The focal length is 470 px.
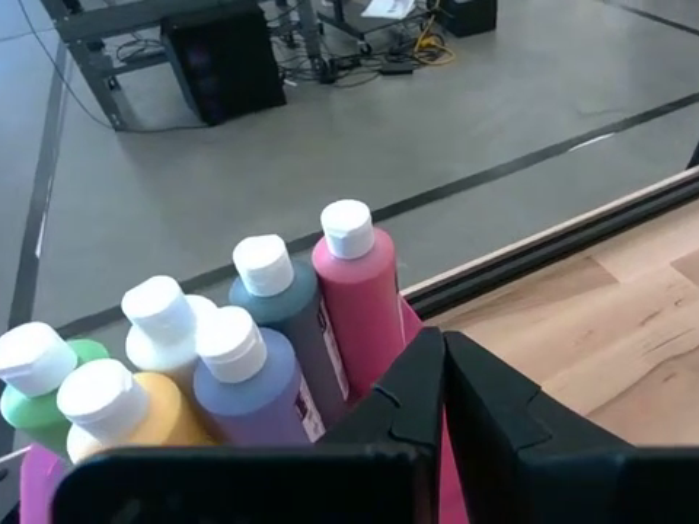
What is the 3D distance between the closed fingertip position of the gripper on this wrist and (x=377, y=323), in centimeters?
18.9

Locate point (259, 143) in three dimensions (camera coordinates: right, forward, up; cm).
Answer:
(-42.6, 234.6, 57.5)

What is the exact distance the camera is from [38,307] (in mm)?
1748

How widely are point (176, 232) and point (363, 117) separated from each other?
1.076 m

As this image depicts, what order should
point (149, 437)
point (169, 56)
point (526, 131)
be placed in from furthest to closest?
point (169, 56) > point (526, 131) > point (149, 437)

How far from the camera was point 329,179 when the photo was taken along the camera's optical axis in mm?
2060

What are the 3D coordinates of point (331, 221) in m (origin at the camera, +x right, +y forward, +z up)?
(-0.009, 0.261, 0.022)

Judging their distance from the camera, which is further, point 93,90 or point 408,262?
point 93,90

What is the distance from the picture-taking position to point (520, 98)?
2.337m

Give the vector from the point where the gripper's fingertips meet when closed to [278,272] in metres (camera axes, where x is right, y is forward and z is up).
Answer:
(-0.058, 0.146, 0.014)

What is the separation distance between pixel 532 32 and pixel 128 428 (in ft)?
10.849

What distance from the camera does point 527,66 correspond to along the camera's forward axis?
257.0cm

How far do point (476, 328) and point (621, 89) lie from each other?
8.089ft

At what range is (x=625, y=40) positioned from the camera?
2.646m

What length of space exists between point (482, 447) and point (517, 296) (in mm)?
362

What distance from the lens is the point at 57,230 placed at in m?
2.063

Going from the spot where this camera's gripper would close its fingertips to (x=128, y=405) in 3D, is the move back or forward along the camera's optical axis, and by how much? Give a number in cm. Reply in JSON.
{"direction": "forward", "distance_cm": 10.0}

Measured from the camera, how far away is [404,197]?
1898mm

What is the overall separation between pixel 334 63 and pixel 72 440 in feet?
9.325

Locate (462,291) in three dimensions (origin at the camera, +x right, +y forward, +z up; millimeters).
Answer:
(100, 407, -26)

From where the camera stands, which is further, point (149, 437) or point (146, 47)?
point (146, 47)

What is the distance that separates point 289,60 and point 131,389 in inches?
114.97

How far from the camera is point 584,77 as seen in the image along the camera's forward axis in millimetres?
2408

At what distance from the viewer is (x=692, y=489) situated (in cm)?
3.3

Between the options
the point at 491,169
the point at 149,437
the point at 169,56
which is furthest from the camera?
the point at 169,56

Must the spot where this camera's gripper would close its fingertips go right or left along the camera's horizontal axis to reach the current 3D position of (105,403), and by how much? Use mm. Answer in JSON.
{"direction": "left", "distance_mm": 120}

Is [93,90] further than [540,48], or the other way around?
[540,48]
